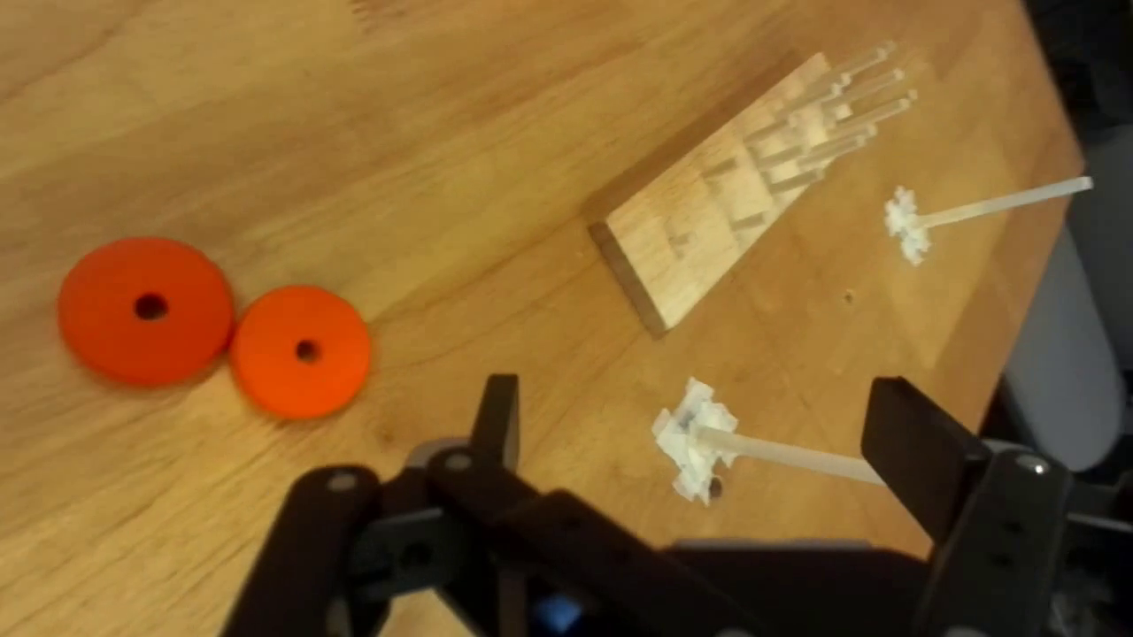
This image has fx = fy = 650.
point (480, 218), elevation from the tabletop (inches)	0.0
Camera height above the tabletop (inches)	7.7
